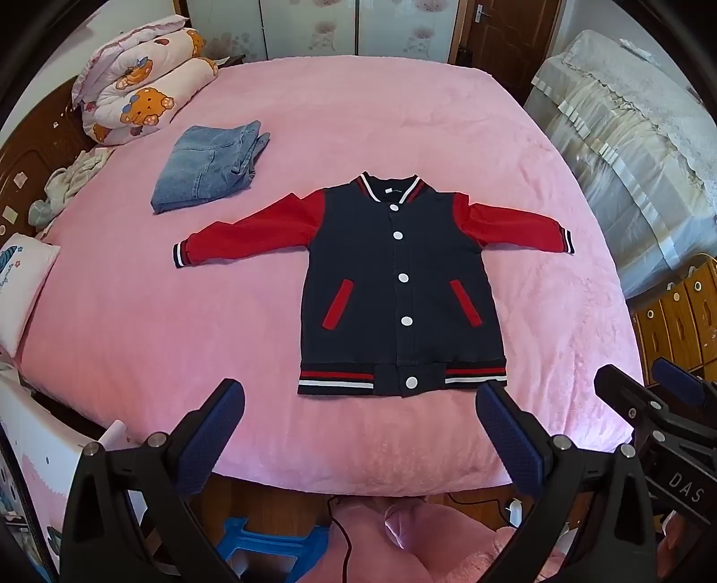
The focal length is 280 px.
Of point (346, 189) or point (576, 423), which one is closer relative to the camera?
point (576, 423)

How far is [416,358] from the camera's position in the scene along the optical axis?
0.390 m

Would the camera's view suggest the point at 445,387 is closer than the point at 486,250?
Yes

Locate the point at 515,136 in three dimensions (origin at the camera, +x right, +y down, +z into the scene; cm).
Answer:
(52.6, -55.8, 67.7)

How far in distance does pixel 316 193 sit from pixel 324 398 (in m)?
0.384

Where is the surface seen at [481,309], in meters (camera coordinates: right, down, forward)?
(0.205, 0.008, 0.422)

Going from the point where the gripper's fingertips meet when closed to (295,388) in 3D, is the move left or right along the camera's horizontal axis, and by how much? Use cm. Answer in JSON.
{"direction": "left", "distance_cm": 9.0}

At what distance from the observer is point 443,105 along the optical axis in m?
0.750

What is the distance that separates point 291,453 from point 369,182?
0.516 m

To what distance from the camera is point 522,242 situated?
48.0 cm

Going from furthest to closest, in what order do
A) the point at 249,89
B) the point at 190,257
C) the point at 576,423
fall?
the point at 249,89 → the point at 190,257 → the point at 576,423

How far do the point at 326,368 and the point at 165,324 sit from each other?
317 millimetres

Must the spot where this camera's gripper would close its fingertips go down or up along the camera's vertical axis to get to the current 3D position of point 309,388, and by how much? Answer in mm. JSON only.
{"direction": "down", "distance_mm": 86}

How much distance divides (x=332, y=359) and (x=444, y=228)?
1.030ft

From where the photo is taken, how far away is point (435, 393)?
1.262 ft

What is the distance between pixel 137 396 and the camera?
0.367 meters

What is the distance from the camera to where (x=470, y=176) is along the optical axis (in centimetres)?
56.5

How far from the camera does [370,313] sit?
422mm

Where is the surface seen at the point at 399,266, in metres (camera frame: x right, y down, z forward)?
(0.071, -0.062, 0.454)

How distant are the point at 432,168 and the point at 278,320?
478mm

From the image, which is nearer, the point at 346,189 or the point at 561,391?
the point at 561,391

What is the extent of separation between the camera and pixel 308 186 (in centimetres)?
54.4

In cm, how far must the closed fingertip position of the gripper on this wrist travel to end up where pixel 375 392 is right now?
26.4

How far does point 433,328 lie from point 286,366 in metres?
0.231

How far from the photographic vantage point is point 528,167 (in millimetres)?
601

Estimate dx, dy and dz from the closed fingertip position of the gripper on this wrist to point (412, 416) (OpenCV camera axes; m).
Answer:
(0.082, 0.129, 0.241)

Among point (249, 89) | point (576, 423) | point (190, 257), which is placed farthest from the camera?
point (249, 89)
